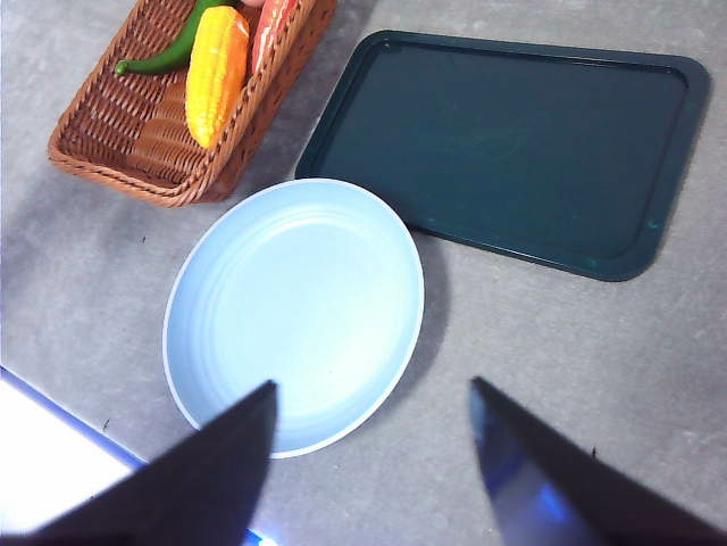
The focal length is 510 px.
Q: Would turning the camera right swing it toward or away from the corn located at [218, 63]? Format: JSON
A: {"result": "away from"}
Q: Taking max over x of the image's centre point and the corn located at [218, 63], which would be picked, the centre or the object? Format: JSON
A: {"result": "the centre"}
